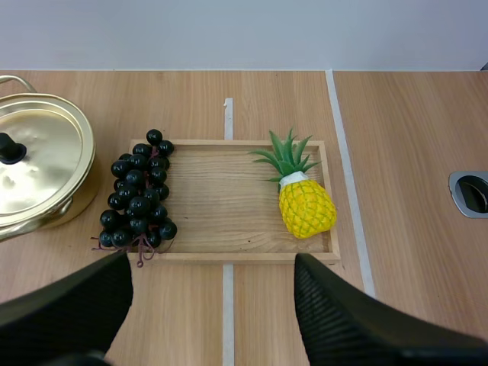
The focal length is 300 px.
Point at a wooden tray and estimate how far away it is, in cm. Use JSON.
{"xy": [223, 206], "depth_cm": 37.5}
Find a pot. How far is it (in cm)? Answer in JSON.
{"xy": [49, 167], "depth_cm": 32.1}
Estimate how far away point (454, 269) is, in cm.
35.5
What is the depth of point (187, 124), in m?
0.43
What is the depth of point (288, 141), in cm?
34.2
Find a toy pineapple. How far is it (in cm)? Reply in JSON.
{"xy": [309, 213], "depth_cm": 31.5}
